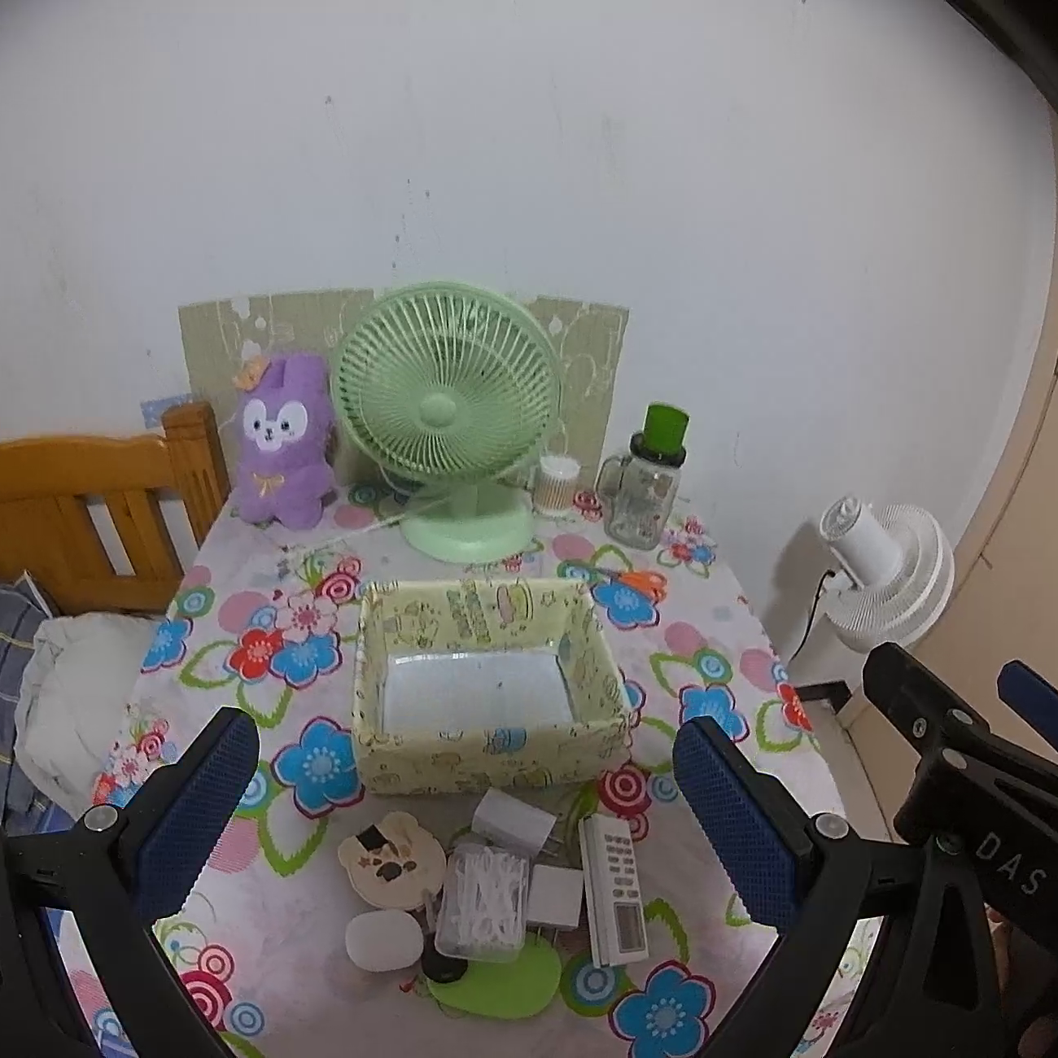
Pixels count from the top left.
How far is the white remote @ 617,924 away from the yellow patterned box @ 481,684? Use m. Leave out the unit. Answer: 0.249
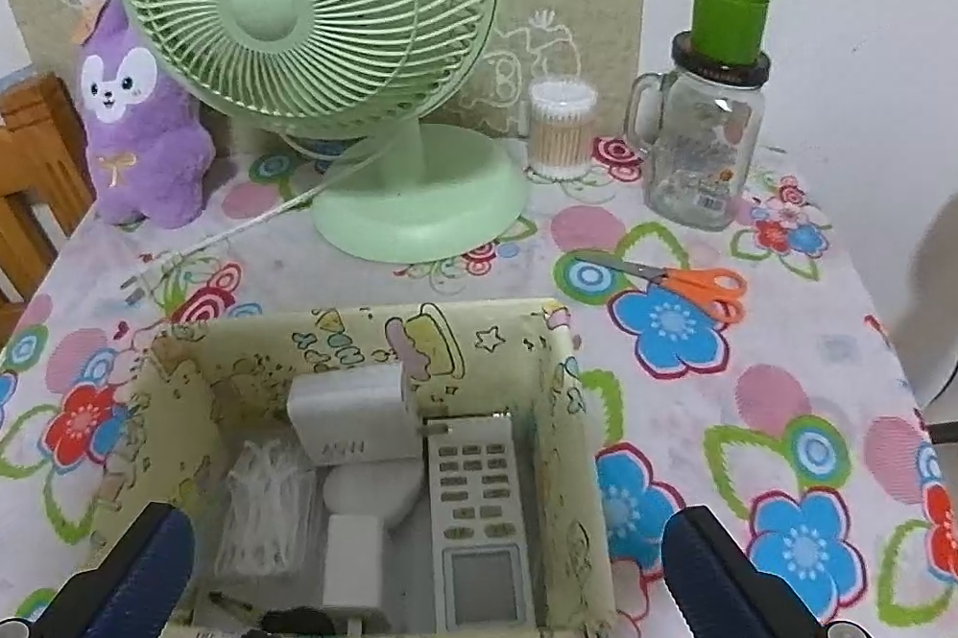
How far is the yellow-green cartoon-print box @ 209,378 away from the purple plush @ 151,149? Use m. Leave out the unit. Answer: 0.266
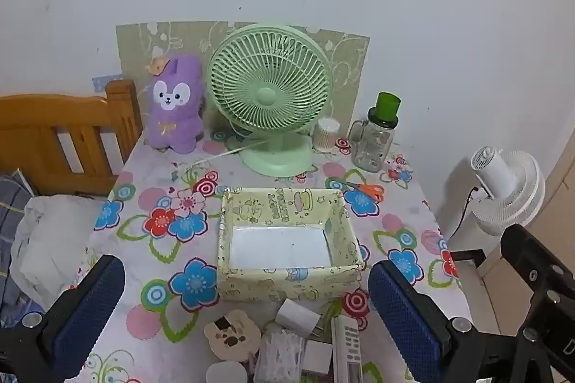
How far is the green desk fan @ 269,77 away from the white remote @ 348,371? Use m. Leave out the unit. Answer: 0.449
